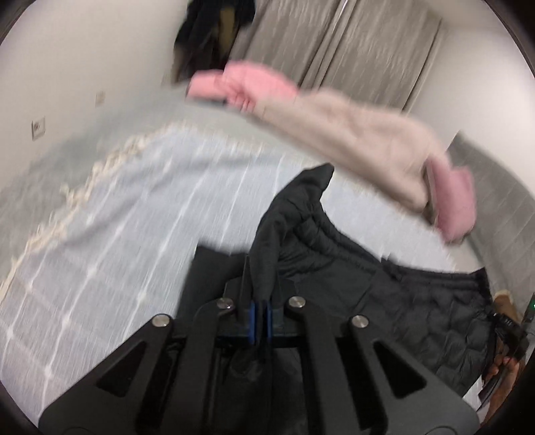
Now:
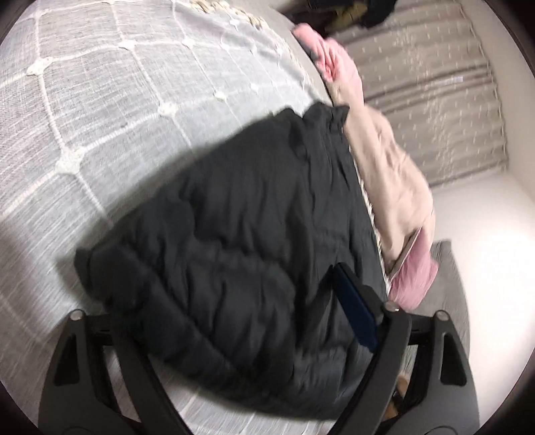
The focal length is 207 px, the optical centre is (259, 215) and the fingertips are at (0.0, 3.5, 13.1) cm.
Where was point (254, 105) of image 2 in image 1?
[173, 270]
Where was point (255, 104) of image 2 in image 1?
[173, 267]
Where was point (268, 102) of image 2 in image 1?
[184, 246]
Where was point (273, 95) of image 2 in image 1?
[187, 227]
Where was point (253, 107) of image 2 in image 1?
[172, 274]
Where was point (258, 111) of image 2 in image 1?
[180, 270]
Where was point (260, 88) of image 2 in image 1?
[169, 240]
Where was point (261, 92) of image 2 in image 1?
[171, 244]
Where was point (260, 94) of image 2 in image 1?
[172, 248]
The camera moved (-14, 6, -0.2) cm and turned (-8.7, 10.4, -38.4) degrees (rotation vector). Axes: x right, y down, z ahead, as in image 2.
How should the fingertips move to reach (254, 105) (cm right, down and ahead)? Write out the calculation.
Same point in image 1: (173, 270)
Lens distortion: too large to triangulate
Depth by eye ≈ 18.5 cm
Right of the camera ≈ -0.5 cm
Down from the camera ≈ -10.9 cm
Offset = (right, down, depth) - fingertips = (-0.5, -10.9, 18.5) - (0.0, 3.5, 13.1) = (-0.5, -14.4, 5.4) cm
Would closing now pinch that exact spot? no
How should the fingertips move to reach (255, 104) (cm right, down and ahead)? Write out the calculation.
Same point in image 1: (173, 267)
Lens distortion: too large to triangulate
Depth by eye ≈ 18.8 cm
Right of the camera ≈ -0.4 cm
Down from the camera ≈ -11.2 cm
Offset = (right, down, depth) - fingertips = (-0.4, -11.2, 18.8) - (0.0, 3.5, 13.1) = (-0.4, -14.7, 5.7) cm
Would closing now pinch that exact spot? no
